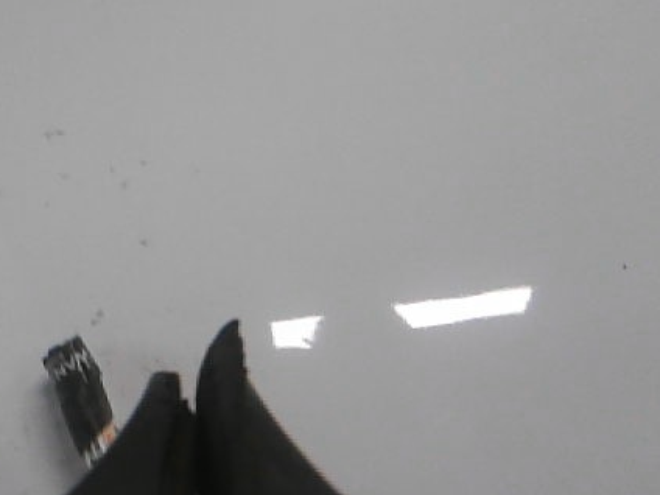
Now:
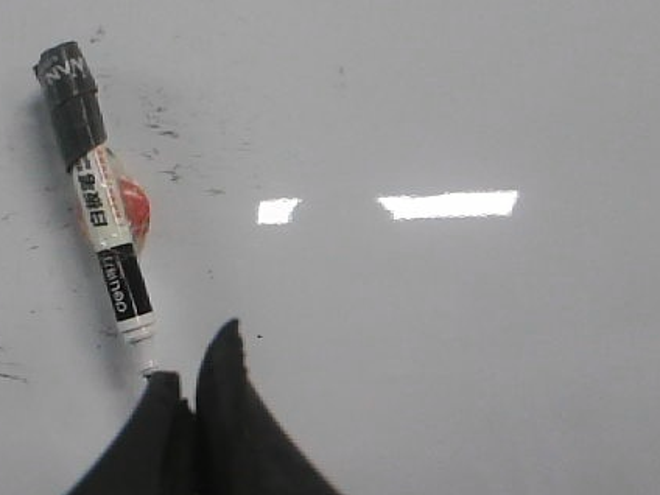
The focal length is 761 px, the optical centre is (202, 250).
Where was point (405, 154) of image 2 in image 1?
[389, 399]
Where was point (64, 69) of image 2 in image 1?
[70, 365]
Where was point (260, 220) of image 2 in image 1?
hidden
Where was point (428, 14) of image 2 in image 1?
[392, 269]
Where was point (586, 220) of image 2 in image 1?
[567, 448]
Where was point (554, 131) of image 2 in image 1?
[524, 365]
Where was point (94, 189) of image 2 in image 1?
hidden
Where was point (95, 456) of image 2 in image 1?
out of view
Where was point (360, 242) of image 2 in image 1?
[359, 488]
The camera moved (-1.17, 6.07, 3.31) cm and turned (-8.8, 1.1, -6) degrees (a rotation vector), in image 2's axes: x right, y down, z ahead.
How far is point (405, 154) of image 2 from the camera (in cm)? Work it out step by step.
In image 1: (389, 399)
Lens distortion: small
With the camera's turn undone = (389, 399) rotated by (8.8, -1.1, 6) degrees = (360, 298)
Shift in y = 298 - 154 = 144 px
Pixels from centre = 298 - 250 = 48 px
Depth = (focal length × move down - pixels from centre × move ahead) / shift = (761 × 6.07 - 48 × 3.31) / 144 = (4619.27 - 158.88) / 144 = 4460.39 / 144 = 31.0 cm
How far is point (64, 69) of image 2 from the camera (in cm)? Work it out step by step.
In image 1: (70, 365)
Lens distortion: small
With the camera's turn undone = (70, 365) rotated by (8.8, -1.1, 6) degrees = (51, 233)
Shift in y = 233 - 69 = 164 px
Pixels from centre = 233 - 250 = -17 px
Depth = (focal length × move down - pixels from centre × move ahead) / shift = (761 × 6.07 - (-17) × 3.31) / 164 = (4619.27 - (-56.27)) / 164 = 4675.54 / 164 = 28.5 cm
